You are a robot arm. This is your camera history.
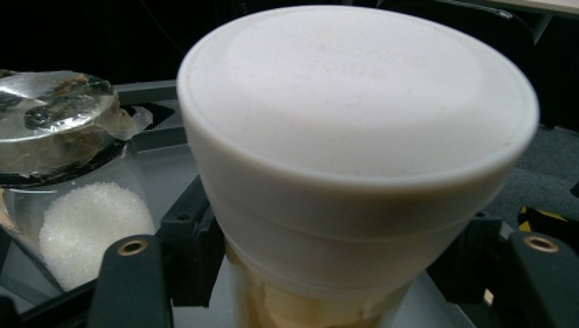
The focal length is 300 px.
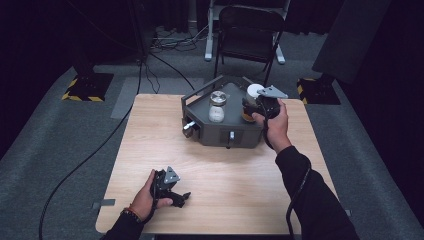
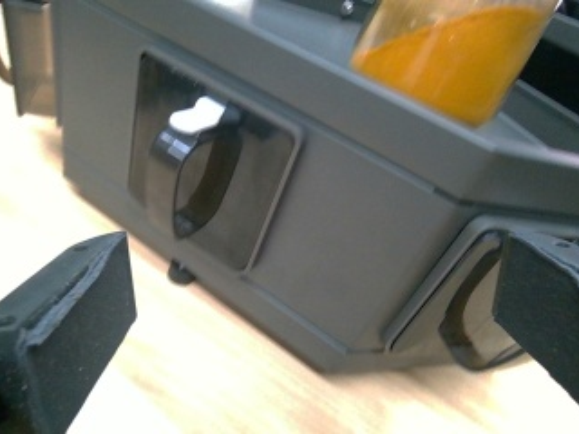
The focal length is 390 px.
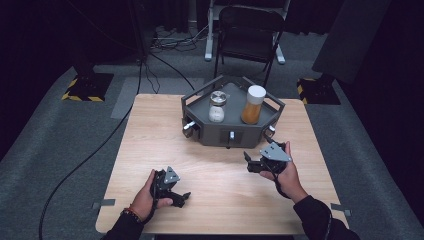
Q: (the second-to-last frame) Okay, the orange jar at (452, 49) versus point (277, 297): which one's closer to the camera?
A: The orange jar at (452, 49)
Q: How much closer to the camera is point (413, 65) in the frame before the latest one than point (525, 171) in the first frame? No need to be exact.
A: 171cm
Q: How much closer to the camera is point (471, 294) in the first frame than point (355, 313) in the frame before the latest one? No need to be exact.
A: 7cm
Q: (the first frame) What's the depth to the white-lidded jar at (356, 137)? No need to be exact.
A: 5cm
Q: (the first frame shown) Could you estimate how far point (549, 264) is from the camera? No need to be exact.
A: 6cm
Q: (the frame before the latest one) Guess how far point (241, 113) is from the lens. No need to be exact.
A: 14cm
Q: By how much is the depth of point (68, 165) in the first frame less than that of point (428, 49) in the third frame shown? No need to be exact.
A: 3cm
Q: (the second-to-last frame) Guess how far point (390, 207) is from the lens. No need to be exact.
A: 12cm
